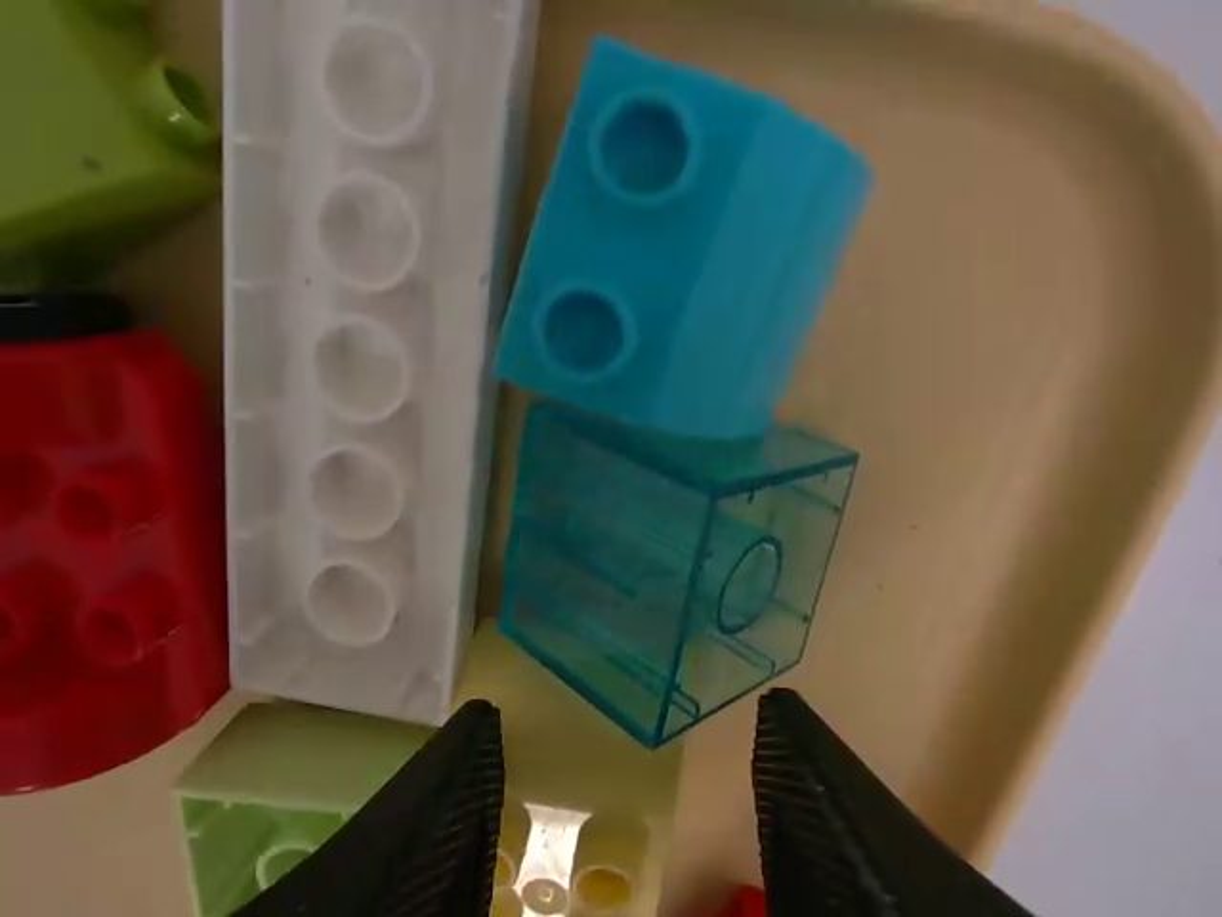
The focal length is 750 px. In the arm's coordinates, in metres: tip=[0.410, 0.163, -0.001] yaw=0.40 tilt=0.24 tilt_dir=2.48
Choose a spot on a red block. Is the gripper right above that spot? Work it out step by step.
Red block: at (111, 482)
Spot straight below the gripper: (634, 719)
Gap right in the picture ≈ -0.063 m
Gap up in the picture ≈ 0.033 m
Picture right, in the arm's axes = (cos(yaw), sin(yaw)) = (cos(0.40), sin(0.40)) = (0.921, 0.389)
Picture up, in the arm's axes = (-sin(yaw), cos(yaw)) = (-0.389, 0.921)
Move = gap right × picture right + gap up × picture up = -0.063 × (0.921, 0.389) + 0.033 × (-0.389, 0.921) = (-0.071, 0.006) m
Goal = tip + move = (0.410, 0.163) + (-0.071, 0.006) = (0.339, 0.169) m
Distance to move = √((-0.071)² + 0.006²) = 0.071 m
Lined up (within 0.02 m)? 0.071 ≥ 0.02, so no
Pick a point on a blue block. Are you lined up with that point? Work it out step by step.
Blue block: at (697, 214)
Spot straight below the gripper: (634, 719)
Gap right in the picture ≈ 0.008 m
Gap up in the picture ≈ 0.062 m
Picture right, in the arm's axes = (cos(yaw), sin(yaw)) = (cos(0.40), sin(0.40)) = (0.921, 0.389)
Picture up, in the arm's axes = (-sin(yaw), cos(yaw)) = (-0.389, 0.921)
Move = gap right × picture right + gap up × picture up = 0.008 × (0.921, 0.389) + 0.062 × (-0.389, 0.921) = (-0.017, 0.060) m
Goal = tip + move = (0.410, 0.163) + (-0.017, 0.060) = (0.393, 0.223) m
Distance to move = √((-0.017)² + 0.060²) = 0.062 m
Lined up (within 0.02 m)? 0.062 ≥ 0.02, so no
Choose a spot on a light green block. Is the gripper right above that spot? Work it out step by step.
Light green block: at (107, 151)
Spot straight below the gripper: (634, 719)
Gap right in the picture ≈ -0.055 m
Gap up in the picture ≈ 0.070 m
Picture right, in the arm's axes = (cos(yaw), sin(yaw)) = (cos(0.40), sin(0.40)) = (0.921, 0.389)
Picture up, in the arm's axes = (-sin(yaw), cos(yaw)) = (-0.389, 0.921)
Move = gap right × picture right + gap up × picture up = -0.055 × (0.921, 0.389) + 0.070 × (-0.389, 0.921) = (-0.078, 0.043) m
Goal = tip + move = (0.410, 0.163) + (-0.078, 0.043) = (0.332, 0.206) m
Distance to move = √((-0.078)² + 0.043²) = 0.089 m
Lined up (within 0.02 m)? 0.089 ≥ 0.02, so no
